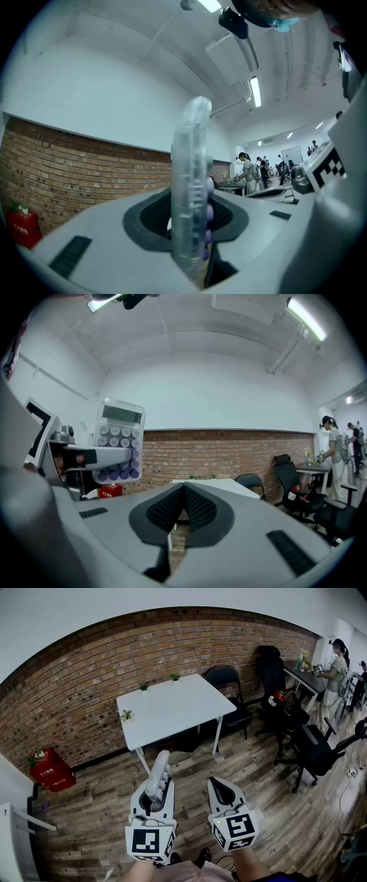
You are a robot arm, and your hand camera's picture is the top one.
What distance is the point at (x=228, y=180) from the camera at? about 6.7 ft
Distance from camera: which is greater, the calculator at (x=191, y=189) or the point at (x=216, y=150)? the point at (x=216, y=150)
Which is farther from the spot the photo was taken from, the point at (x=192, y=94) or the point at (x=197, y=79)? the point at (x=192, y=94)
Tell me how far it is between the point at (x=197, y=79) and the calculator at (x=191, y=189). about 7.3 ft
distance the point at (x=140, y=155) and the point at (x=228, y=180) about 7.1 ft
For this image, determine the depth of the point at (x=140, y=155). about 3.3 ft
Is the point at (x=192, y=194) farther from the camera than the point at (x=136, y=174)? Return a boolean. false
